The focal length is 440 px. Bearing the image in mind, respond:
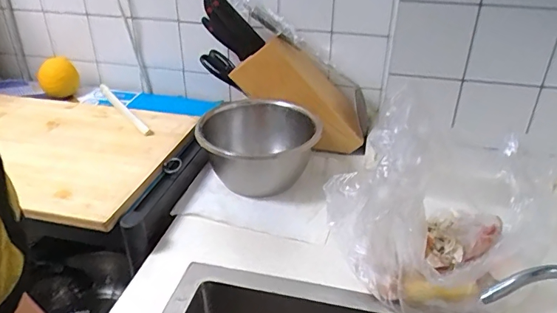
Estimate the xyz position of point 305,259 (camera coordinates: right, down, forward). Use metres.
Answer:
(0.035, 0.135, 0.578)

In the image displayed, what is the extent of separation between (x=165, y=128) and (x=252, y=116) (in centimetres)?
15.5

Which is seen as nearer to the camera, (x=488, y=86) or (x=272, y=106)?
(x=488, y=86)

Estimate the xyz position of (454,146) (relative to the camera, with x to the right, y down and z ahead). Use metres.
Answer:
(0.261, -0.015, 0.656)

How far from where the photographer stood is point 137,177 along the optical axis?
24.02 inches

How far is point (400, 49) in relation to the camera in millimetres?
715

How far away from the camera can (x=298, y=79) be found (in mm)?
744

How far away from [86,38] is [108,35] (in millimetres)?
60

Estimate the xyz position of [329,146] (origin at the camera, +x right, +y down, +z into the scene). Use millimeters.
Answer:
(91, -18, 797)

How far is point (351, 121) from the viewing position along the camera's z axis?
30.36 inches

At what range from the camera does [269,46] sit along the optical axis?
2.461 feet

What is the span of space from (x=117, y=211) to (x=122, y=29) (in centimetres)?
45.9

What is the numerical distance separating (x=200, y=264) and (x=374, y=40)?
19.47 inches

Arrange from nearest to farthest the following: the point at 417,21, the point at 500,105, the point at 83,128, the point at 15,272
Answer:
the point at 15,272 < the point at 417,21 < the point at 500,105 < the point at 83,128

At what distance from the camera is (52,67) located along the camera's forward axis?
0.911 m

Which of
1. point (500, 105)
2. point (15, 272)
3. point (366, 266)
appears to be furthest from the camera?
point (500, 105)

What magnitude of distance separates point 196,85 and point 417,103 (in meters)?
0.436

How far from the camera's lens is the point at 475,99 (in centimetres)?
68.5

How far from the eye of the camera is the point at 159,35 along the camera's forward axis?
87.1 centimetres

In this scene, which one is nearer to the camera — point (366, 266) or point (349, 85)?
point (366, 266)

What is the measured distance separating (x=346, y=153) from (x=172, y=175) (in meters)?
0.306

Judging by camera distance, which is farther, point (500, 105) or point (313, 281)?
point (500, 105)

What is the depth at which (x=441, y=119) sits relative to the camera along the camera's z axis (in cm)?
70.2
